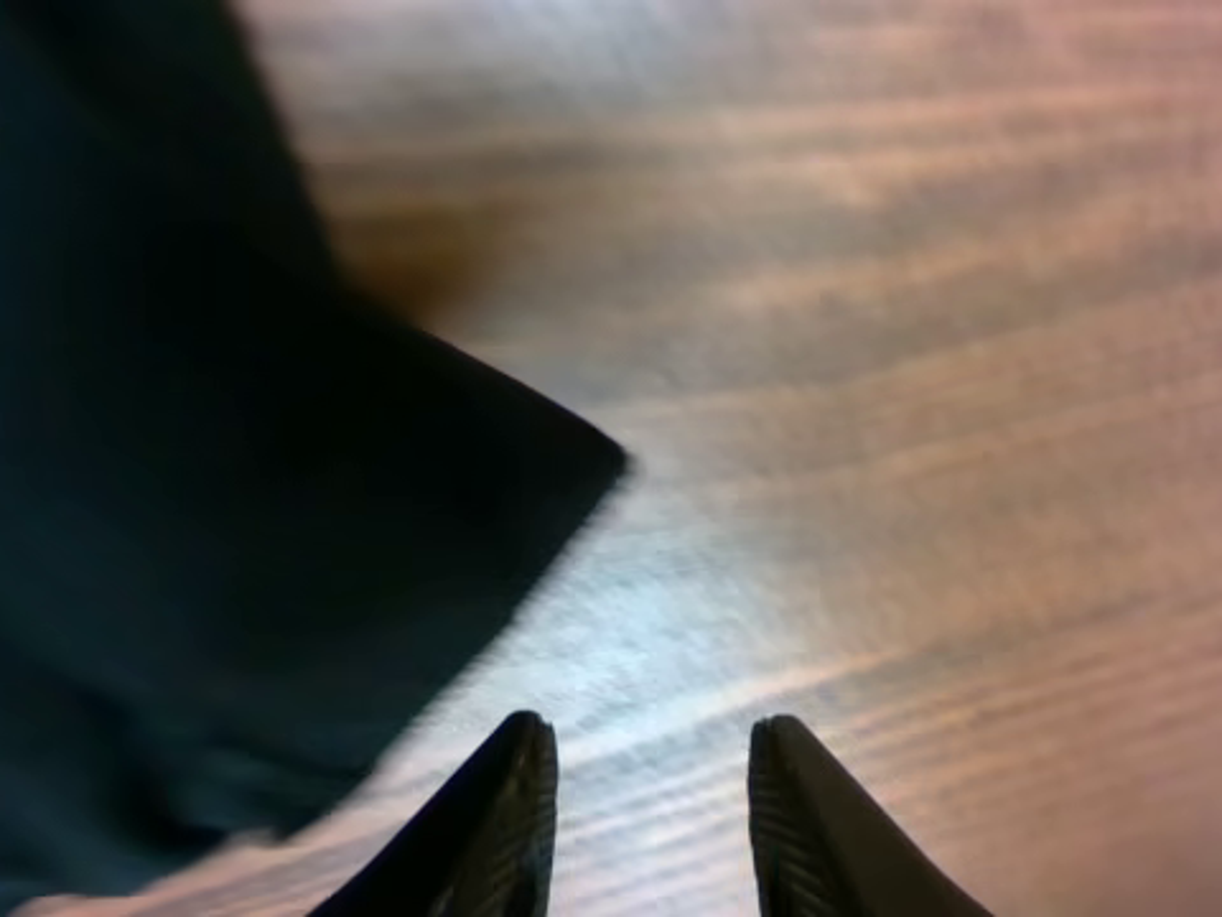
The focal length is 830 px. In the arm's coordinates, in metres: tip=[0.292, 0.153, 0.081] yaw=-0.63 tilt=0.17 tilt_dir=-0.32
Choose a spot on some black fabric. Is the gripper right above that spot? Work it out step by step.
Black fabric: at (212, 508)
Where the gripper would land: (588, 474)
Offset right in the picture ≈ -0.076 m
Offset up in the picture ≈ -0.003 m
Picture right, in the arm's axes = (cos(yaw), sin(yaw)) = (cos(-0.63), sin(-0.63)) = (0.808, -0.589)
Picture up, in the arm's axes = (-sin(yaw), cos(yaw)) = (0.589, 0.808)
Move = offset right × picture right + offset up × picture up = -0.076 × (0.808, -0.589) + (-0.003) × (0.589, 0.808) = (-0.063, 0.042) m
Target = tip + move = (0.292, 0.153) + (-0.063, 0.042) = (0.229, 0.195) m
Length of the move = √((-0.063)² + 0.042²) = 0.076 m
Lined up (within 0.02 m)? 0.076 ≥ 0.02, so no
